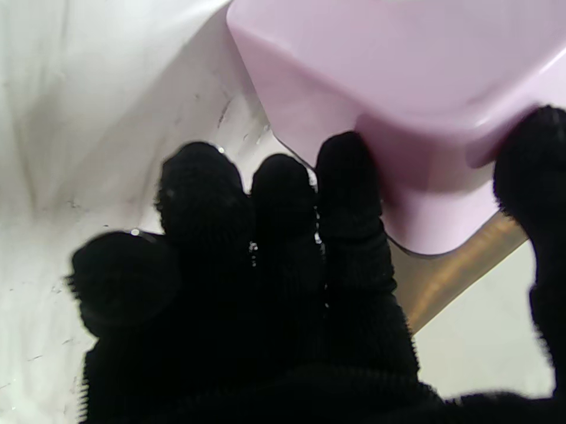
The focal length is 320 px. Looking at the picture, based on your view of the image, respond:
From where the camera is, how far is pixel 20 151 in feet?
0.390

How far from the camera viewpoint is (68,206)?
15.0 cm

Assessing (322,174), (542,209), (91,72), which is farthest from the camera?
(91,72)

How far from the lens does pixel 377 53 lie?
8.4cm

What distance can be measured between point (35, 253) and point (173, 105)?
0.098 metres

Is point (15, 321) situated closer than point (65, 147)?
No

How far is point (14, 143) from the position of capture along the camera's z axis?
115 millimetres

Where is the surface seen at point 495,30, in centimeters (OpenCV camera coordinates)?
(5.1, -4.3, 7.5)

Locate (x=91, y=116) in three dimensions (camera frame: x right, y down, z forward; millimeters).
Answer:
(-74, -37, 126)

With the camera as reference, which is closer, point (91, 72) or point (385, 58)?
point (385, 58)

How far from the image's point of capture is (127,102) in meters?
0.131

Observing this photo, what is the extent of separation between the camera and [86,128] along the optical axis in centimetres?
12.8

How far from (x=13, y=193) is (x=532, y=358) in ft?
1.742

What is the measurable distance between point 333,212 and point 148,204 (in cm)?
12.9

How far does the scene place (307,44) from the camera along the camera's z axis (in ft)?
0.309

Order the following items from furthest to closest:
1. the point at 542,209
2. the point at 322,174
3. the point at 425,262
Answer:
the point at 425,262 > the point at 322,174 > the point at 542,209

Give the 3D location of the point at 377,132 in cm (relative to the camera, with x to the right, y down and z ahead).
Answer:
(2.5, -2.1, 8.5)

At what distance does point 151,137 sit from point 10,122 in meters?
0.051

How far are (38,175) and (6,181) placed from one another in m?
0.010

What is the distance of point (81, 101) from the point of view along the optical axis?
0.120m

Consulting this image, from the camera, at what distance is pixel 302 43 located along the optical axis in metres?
0.095

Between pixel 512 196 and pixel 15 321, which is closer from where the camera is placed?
pixel 512 196

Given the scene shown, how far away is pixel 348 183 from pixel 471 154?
0.031m
